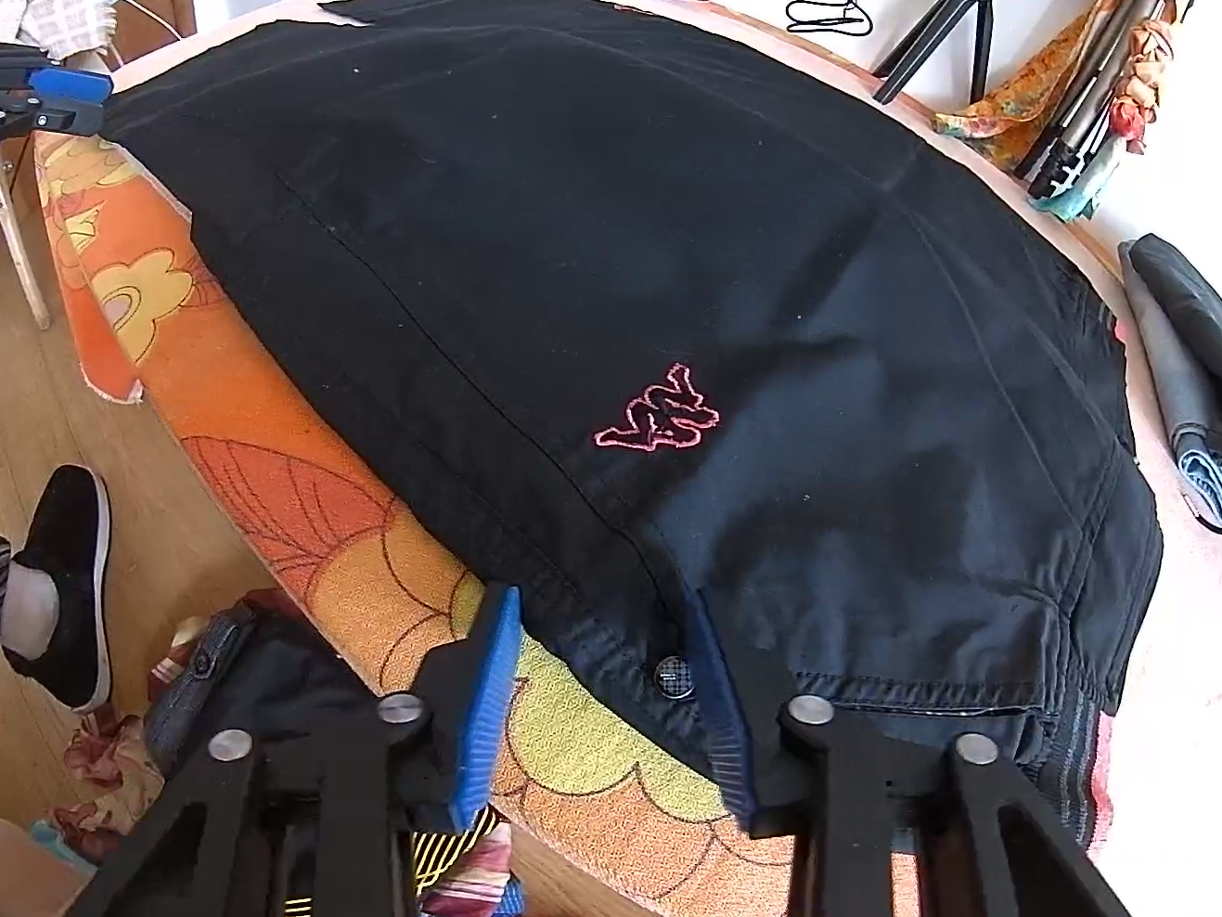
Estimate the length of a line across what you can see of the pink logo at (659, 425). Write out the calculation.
Physical size ≈ 1.8 cm
Endpoints: (635, 398), (678, 447)
Size in pixels = √((678 − 635)² + (447 − 398)²) = 65 px
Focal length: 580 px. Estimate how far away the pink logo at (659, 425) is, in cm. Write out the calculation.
Distance from the camera = focal length × physical size / size in pixels = 580 × 1.8 / 65 = 16.1 cm
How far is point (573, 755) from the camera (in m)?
0.116
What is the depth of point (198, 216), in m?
0.175
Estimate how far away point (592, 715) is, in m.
0.121
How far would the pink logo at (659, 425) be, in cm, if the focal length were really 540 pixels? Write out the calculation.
Distance from the camera = focal length × physical size / size in pixels = 540 × 1.8 / 65 = 15.0 cm
